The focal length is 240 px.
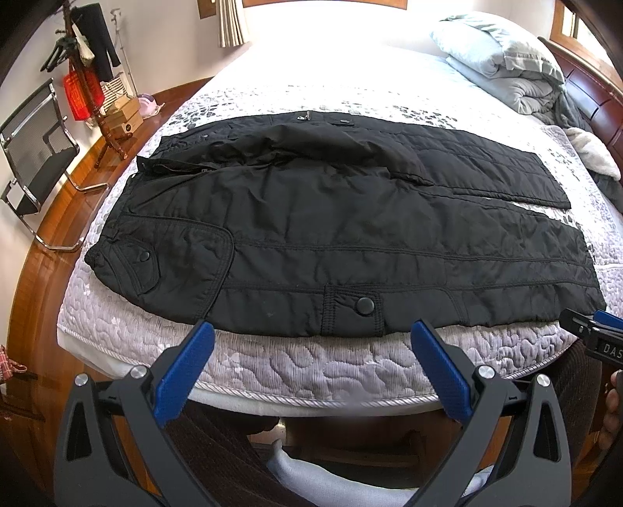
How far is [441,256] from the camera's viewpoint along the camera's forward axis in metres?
0.257

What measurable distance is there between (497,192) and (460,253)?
192mm

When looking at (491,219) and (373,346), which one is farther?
(491,219)

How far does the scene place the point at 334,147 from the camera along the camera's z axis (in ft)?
1.044

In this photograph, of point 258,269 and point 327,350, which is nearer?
point 327,350

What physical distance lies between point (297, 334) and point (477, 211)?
11.78 inches

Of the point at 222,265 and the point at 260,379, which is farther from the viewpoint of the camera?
the point at 222,265

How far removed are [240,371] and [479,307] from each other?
27.0 cm

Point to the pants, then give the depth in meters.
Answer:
[331,234], 0.274 meters

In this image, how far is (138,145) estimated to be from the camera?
1.416 metres

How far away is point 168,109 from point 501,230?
265.9 centimetres

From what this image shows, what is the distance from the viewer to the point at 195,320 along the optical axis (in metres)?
0.223

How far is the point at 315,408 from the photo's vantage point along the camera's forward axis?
0.202 meters

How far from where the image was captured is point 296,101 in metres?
0.514

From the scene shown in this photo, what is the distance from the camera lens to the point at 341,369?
0.695 ft

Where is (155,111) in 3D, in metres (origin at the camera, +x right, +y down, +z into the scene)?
(-1.596, -1.457, 1.686)

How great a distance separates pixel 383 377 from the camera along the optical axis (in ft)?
0.680

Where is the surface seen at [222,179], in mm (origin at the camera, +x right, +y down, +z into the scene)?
(-129, -110, 311)
